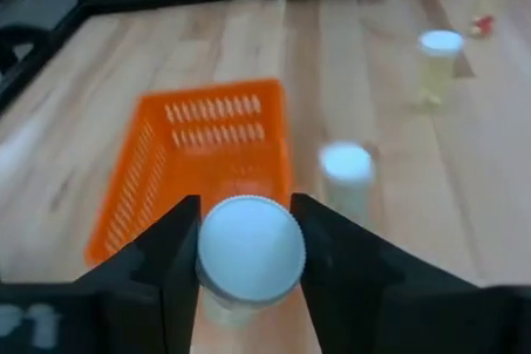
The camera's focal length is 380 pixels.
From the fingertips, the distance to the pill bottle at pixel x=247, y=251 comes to 2.4 centimetres.
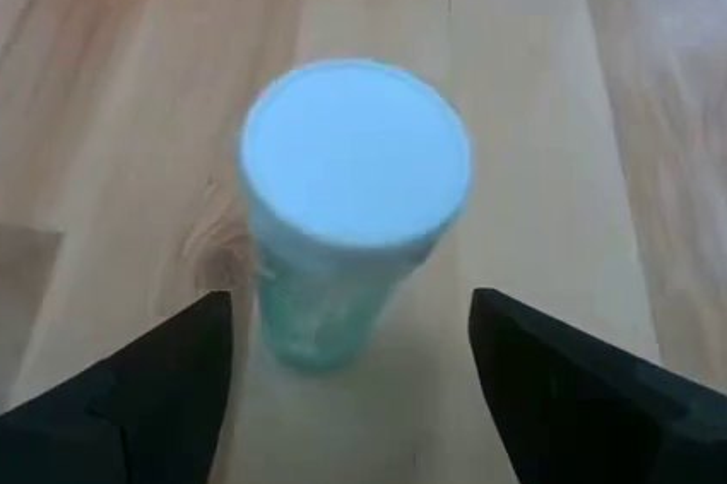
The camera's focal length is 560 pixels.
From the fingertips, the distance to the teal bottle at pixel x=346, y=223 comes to 5.8 centimetres.
